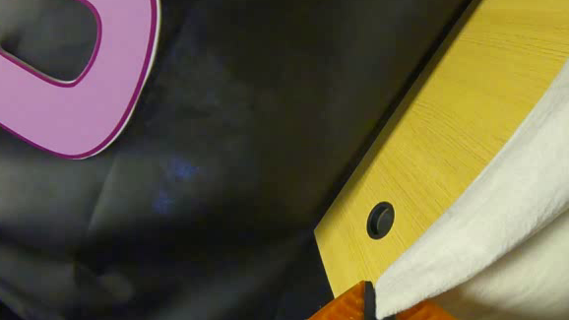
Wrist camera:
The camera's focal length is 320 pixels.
Going straight from the surface at 239,108 to the surface at 201,98 covers 5 cm.
Along the camera's viewing axis, the surface at 495,54 is 29 cm out.
From the viewpoint of this photo, the surface at 127,232 is 39 cm away.
The camera sees the surface at 471,119 at a depth of 29 cm.
Measured from the camera, the surface at 239,108 is 37 cm away.
